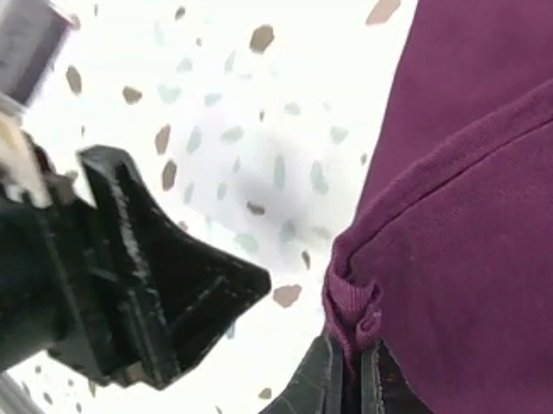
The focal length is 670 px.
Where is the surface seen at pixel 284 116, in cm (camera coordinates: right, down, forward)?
(0.5, -4.9, 37.8)

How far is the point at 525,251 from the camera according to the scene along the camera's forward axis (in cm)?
25.6

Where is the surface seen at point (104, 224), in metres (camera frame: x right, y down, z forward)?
(-0.063, 0.007, 0.259)

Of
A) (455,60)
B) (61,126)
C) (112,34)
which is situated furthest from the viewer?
(61,126)

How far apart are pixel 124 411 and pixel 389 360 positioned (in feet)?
1.369

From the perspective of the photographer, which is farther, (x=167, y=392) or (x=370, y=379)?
(x=167, y=392)

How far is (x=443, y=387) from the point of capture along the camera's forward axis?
0.257 meters

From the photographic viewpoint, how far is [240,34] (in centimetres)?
39.3

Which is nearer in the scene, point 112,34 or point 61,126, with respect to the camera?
point 112,34

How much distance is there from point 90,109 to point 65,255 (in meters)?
0.253

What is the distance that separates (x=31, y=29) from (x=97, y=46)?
241mm

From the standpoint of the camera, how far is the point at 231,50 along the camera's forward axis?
0.399 meters

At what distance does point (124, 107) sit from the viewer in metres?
0.464

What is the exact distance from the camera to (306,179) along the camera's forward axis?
1.221ft

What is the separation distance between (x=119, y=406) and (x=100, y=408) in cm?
2.4

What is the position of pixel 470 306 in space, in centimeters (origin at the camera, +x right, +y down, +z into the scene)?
(7.8, 4.0, 26.0)

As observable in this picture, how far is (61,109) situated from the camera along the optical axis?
1.667 feet

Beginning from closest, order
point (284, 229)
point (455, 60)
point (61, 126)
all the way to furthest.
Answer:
point (455, 60), point (284, 229), point (61, 126)

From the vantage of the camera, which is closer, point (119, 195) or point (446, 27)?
point (119, 195)

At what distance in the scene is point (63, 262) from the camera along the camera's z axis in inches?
10.00

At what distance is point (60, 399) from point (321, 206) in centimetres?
31.3

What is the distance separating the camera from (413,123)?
307 mm

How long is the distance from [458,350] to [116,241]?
13.9 cm
